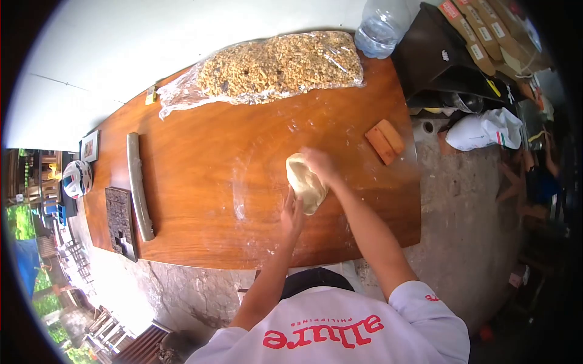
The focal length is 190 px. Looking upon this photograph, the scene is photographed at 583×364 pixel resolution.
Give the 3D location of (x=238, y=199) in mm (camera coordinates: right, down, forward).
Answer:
(-189, 67, 651)

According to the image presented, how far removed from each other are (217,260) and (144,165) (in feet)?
1.89

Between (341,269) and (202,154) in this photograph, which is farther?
(202,154)

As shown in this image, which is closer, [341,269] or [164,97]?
[341,269]

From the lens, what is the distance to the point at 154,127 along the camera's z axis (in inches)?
26.61

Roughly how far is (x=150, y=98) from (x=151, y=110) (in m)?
0.08

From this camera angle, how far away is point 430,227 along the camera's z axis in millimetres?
1335

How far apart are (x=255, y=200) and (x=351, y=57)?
63.5 centimetres

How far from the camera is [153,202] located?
2.319 feet

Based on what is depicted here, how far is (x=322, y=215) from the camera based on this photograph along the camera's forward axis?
2.058ft

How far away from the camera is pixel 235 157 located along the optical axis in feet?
2.10

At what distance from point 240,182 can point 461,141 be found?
1763 millimetres

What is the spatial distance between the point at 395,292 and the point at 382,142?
0.49m

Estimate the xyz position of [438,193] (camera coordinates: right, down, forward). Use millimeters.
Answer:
(1350, 115, 1315)

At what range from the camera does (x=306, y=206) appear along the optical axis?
1.868ft

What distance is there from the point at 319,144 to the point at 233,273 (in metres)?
1.48

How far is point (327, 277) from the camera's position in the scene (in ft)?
1.67

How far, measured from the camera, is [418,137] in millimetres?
1179

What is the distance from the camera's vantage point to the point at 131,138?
25.17 inches

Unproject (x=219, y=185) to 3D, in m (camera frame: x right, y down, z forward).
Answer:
(-0.268, 0.017, 0.662)

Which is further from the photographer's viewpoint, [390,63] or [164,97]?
[164,97]
